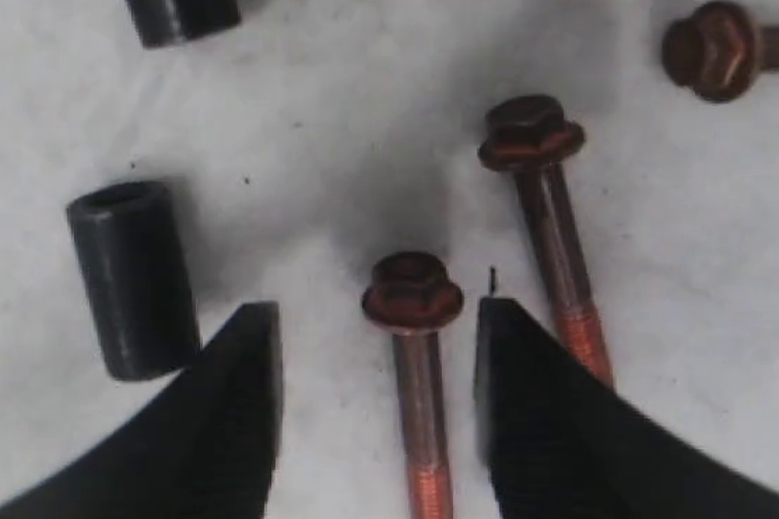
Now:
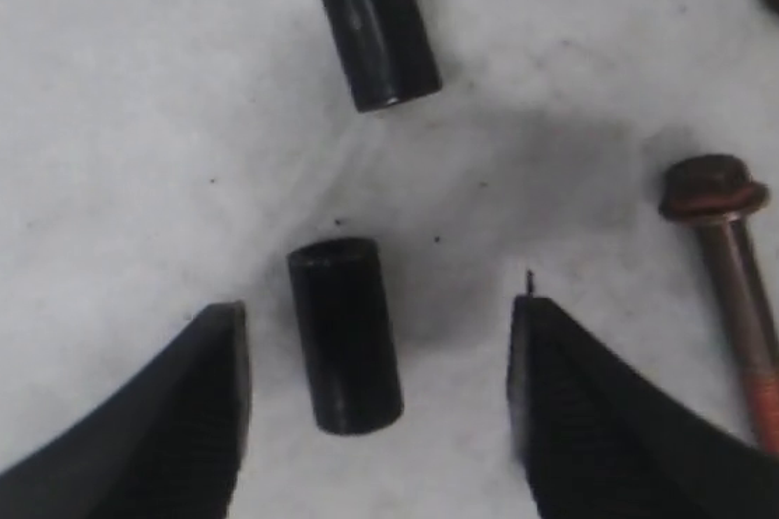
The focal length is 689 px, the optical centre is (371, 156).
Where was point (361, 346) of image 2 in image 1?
[152, 298]
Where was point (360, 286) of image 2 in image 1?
[149, 239]
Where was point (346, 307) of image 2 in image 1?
[133, 261]
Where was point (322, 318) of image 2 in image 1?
[106, 273]
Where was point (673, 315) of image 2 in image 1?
[492, 253]
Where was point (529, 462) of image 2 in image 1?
on the gripper
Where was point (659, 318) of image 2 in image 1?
[478, 255]
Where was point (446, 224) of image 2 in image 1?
[259, 166]
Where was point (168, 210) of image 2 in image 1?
out of view
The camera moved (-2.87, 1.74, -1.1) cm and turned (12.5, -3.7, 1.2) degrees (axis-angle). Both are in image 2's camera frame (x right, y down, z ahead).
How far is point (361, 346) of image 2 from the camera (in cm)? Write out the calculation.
Same point in image 1: (152, 298)
Lens distortion: small
With the camera's turn undone = (152, 298) rotated by (-12.5, 3.7, -1.2) degrees = (191, 465)
Shift in x = 191 - 361 = -170 px
Pixels from centre = 191 - 371 = -180 px
Depth = (focal length × move right - pixels from centre × move ahead) / shift = (689 × (-2.87) - (-180) × (-1.1)) / (-170) = (-1977.43 - 198) / (-170) = -2175.43 / (-170) = 12.8 cm
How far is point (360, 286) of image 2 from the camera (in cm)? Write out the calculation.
Same point in image 1: (149, 239)
Lens distortion: small
With the camera's turn undone = (149, 239) rotated by (-12.5, 3.7, -1.2) degrees = (191, 400)
Shift in x = 191 - 360 = -169 px
Pixels from centre = 191 - 371 = -180 px
Depth = (focal length × move right - pixels from centre × move ahead) / shift = (689 × (-2.87) - (-180) × (-1.1)) / (-169) = (-1977.43 - 198) / (-169) = -2175.43 / (-169) = 12.9 cm
